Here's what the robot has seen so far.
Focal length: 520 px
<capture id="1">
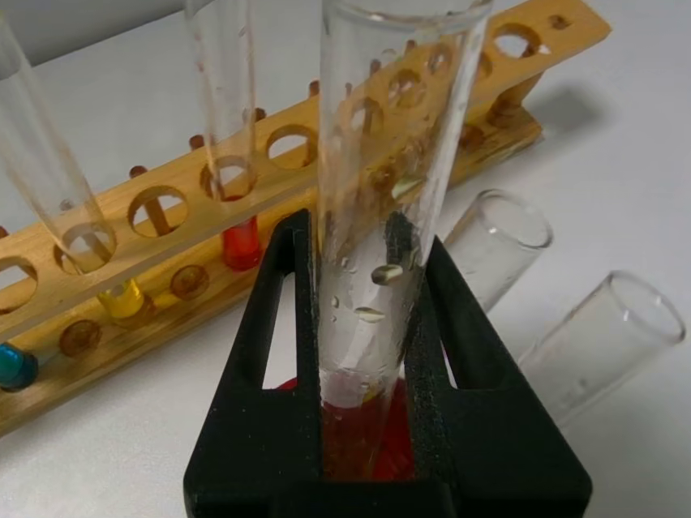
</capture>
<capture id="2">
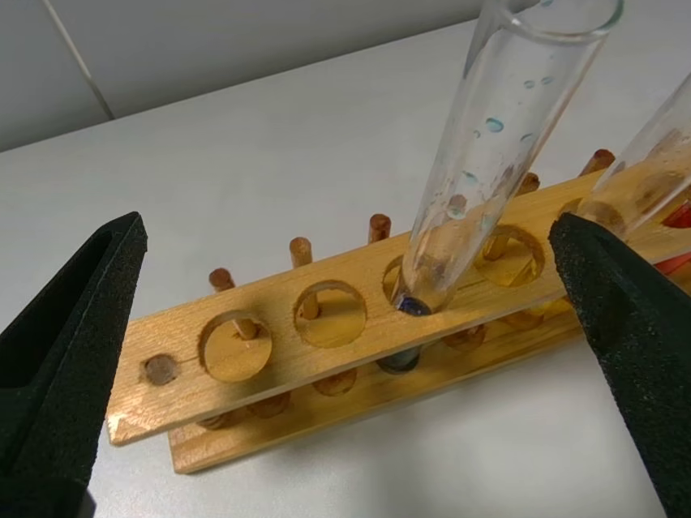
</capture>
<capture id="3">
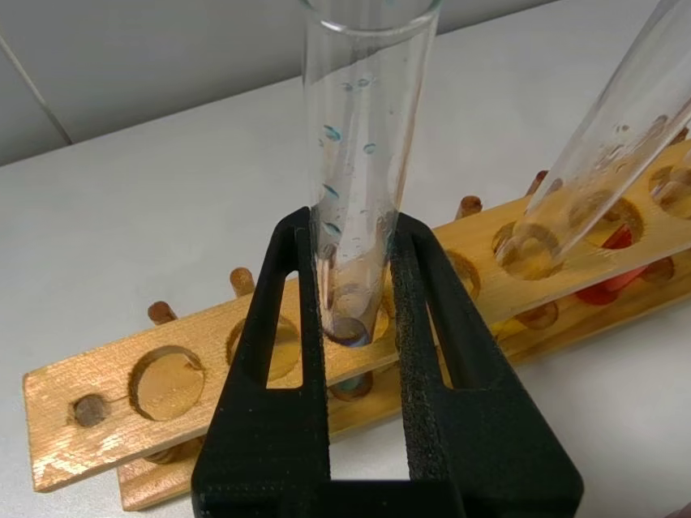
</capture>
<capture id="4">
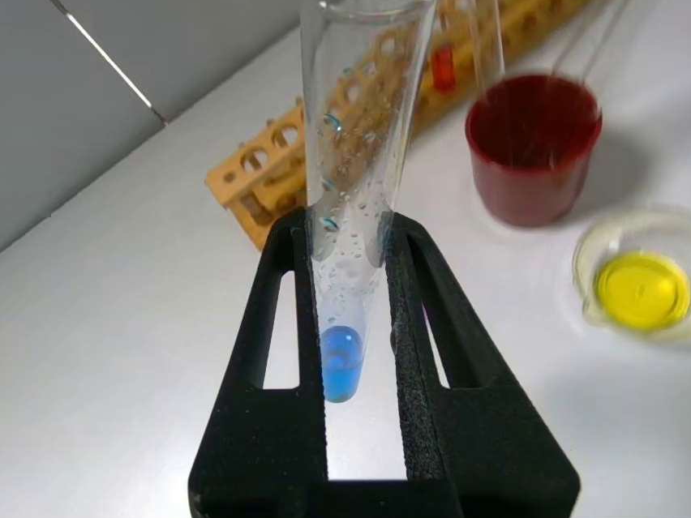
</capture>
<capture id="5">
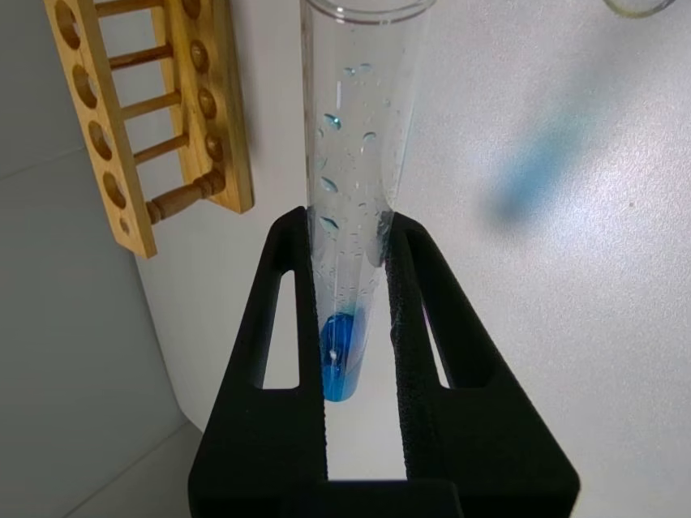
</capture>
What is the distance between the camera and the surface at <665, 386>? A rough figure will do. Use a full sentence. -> The depth of the surface at <665, 386> is 22 centimetres.
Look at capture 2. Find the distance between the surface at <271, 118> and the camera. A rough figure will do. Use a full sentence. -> The estimated depth of the surface at <271, 118> from the camera is 31 centimetres.
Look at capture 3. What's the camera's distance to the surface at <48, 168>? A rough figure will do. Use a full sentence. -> The distance from the camera to the surface at <48, 168> is 31 centimetres.
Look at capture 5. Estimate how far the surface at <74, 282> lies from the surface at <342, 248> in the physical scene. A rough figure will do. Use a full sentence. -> The estimated distance from the surface at <74, 282> to the surface at <342, 248> is 49 centimetres.
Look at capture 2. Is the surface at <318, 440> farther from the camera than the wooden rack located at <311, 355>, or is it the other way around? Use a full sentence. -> Seen from the camera, of the surface at <318, 440> and the wooden rack located at <311, 355> the further one is the surface at <318, 440>.
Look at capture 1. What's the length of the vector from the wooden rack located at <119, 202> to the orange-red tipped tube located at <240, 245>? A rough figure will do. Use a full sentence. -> The straight-line distance between the wooden rack located at <119, 202> and the orange-red tipped tube located at <240, 245> is 7 centimetres.
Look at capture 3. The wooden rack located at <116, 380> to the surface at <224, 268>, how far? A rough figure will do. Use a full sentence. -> In the real scene, the wooden rack located at <116, 380> and the surface at <224, 268> are separated by 12 centimetres, point to point.
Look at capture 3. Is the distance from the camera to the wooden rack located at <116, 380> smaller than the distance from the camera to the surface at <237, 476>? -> No
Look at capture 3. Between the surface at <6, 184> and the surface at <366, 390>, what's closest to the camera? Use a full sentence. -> Between the surface at <366, 390> and the surface at <6, 184>, the nearer to the camera turns out to be the surface at <366, 390>.
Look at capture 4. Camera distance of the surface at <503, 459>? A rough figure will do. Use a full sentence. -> The distance between the camera and the surface at <503, 459> comes out to 7 centimetres.
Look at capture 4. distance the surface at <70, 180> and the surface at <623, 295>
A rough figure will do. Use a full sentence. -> Going straight from the surface at <70, 180> to the surface at <623, 295> covers 55 centimetres.
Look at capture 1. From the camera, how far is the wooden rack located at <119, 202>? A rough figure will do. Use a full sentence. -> The estimated depth of the wooden rack located at <119, 202> from the camera is 19 centimetres.
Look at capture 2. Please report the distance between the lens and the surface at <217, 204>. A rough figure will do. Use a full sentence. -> The z-distance from the camera to the surface at <217, 204> is 29 centimetres.
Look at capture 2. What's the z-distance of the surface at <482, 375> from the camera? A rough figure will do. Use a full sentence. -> The camera is separated from the surface at <482, 375> by 24 centimetres.
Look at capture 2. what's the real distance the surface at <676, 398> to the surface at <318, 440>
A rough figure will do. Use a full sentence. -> In the real scene, the surface at <676, 398> and the surface at <318, 440> are separated by 17 centimetres, point to point.
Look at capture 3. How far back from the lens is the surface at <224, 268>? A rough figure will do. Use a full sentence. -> The estimated depth of the surface at <224, 268> from the camera is 27 centimetres.
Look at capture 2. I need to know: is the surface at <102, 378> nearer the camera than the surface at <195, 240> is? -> Yes
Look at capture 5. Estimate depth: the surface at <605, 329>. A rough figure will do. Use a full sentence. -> The estimated depth of the surface at <605, 329> from the camera is 23 centimetres.
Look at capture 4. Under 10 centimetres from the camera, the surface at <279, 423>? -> Yes
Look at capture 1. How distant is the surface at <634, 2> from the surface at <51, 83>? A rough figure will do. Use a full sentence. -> Going straight from the surface at <51, 83> to the surface at <634, 2> covers 41 centimetres.
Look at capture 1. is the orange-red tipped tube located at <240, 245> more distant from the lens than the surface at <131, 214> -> Yes
